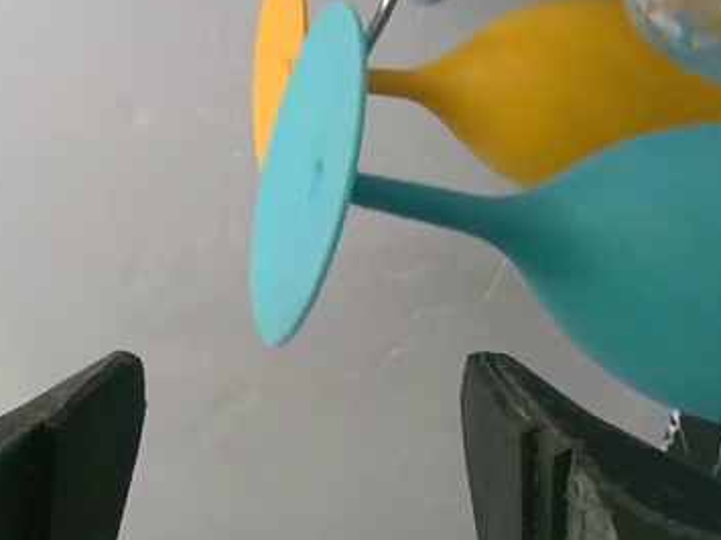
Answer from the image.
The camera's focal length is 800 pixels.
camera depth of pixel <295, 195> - 19.4 cm.
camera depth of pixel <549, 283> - 19.2 cm.
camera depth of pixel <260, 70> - 29.5 cm.
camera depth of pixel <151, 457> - 56.9 cm.
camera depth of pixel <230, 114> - 53.2 cm.
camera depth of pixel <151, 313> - 55.1 cm.
